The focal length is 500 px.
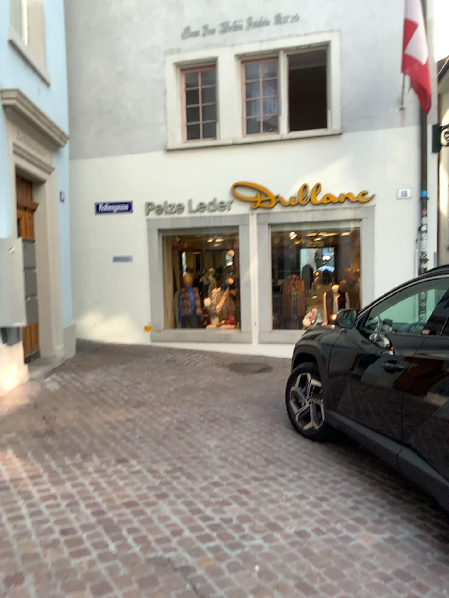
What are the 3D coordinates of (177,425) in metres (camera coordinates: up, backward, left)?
(-1.18, -4.56, 0.44)

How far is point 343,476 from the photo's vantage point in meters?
3.69

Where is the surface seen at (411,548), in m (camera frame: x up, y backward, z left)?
(-1.39, -2.73, -1.03)

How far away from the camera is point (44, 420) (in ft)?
14.5

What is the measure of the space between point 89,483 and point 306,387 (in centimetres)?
222

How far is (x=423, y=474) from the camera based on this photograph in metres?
3.17

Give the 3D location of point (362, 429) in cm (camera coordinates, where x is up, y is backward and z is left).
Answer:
(-93, -348, -96)

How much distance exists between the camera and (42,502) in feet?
9.49

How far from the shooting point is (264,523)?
286 cm

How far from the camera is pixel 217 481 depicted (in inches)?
134

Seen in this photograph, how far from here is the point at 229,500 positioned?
312 centimetres

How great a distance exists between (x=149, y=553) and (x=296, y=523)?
91 centimetres

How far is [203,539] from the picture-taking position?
262cm

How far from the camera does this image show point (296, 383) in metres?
4.78
